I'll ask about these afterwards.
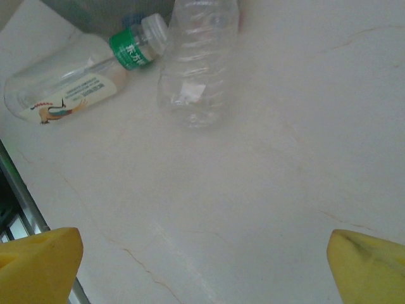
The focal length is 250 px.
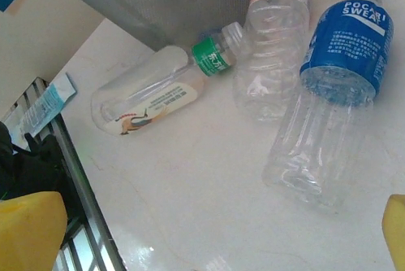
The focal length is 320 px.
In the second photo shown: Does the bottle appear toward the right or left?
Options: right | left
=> right
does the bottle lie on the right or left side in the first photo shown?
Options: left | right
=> left
